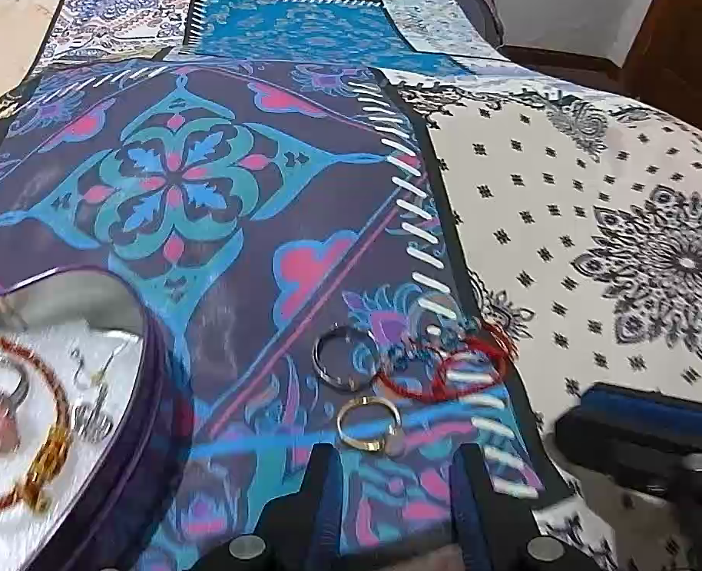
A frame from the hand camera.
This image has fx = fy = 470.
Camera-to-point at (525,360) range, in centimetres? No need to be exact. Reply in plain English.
It's 15 cm away.
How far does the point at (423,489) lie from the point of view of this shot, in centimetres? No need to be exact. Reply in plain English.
Somewhere near 12 cm.
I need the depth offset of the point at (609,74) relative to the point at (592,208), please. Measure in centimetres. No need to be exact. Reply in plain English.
157 cm more distance.
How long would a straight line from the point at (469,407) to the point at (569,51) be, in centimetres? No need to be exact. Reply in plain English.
Around 208 cm, point to point.
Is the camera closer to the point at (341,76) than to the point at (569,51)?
yes
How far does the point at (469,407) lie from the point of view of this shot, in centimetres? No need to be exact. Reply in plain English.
It's 14 cm away.
